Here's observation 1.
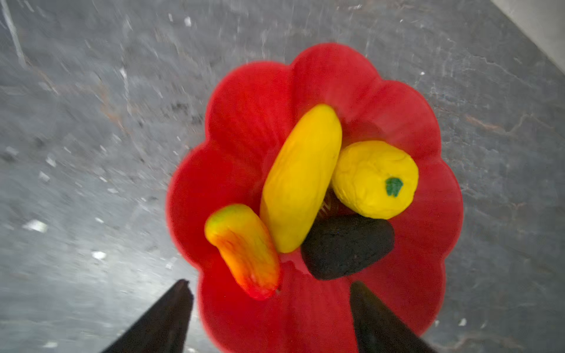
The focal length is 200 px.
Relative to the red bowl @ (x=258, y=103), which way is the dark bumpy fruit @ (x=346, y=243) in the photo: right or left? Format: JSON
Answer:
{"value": "right"}
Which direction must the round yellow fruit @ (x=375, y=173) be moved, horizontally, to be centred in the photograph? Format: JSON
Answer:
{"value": "left"}
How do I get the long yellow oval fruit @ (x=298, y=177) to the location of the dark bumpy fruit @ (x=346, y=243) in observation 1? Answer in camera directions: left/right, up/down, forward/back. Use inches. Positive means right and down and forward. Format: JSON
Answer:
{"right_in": 1.6, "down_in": 2.0, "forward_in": 0.5}
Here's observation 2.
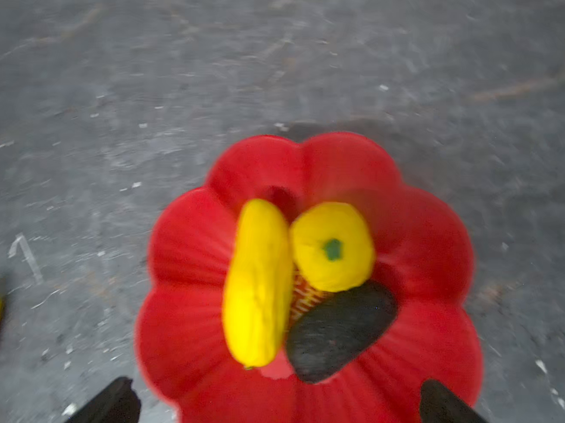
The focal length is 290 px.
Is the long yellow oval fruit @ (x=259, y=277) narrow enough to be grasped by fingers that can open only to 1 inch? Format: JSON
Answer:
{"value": false}
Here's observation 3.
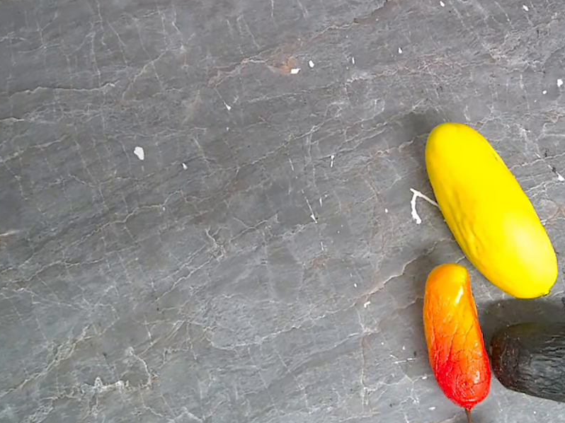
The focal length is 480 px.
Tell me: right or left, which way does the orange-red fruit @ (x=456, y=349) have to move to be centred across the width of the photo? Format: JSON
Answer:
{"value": "left"}
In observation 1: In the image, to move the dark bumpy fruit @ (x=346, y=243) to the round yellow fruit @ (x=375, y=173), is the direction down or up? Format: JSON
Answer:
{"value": "up"}
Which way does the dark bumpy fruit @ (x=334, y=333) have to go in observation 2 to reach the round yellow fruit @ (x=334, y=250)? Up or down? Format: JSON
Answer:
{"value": "up"}
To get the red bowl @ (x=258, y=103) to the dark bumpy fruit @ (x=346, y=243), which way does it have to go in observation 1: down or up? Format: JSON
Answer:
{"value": "down"}
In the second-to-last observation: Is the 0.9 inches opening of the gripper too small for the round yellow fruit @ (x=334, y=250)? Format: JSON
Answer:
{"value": true}
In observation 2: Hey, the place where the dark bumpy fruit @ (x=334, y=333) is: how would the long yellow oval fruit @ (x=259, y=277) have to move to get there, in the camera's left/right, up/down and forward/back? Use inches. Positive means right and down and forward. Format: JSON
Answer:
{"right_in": 2.1, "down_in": 1.3, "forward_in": -0.5}
